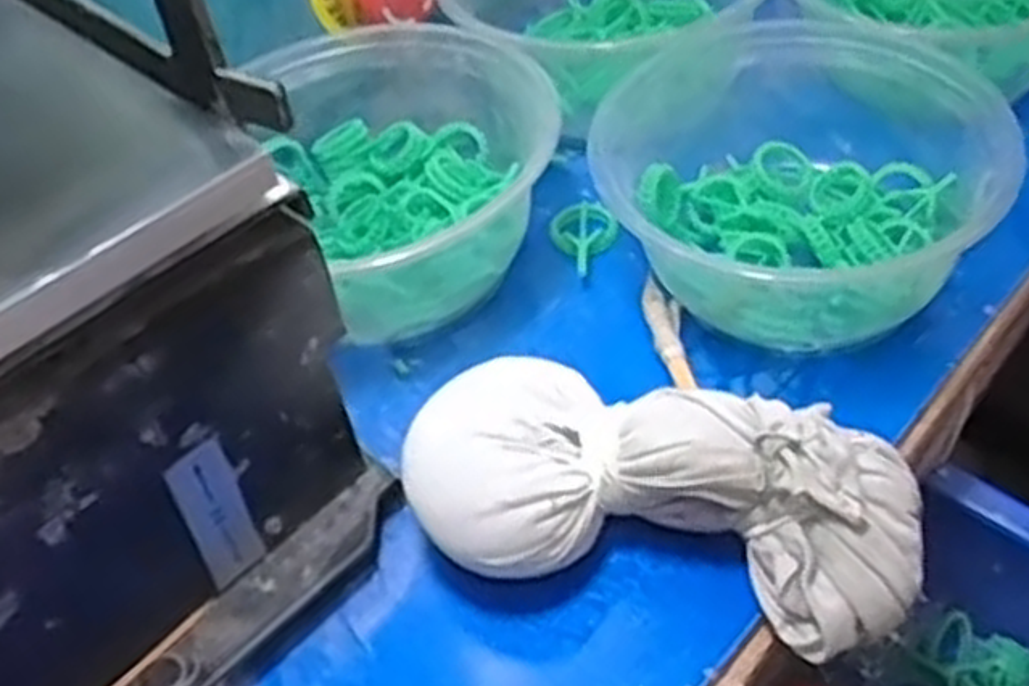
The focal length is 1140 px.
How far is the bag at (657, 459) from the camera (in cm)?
31.5
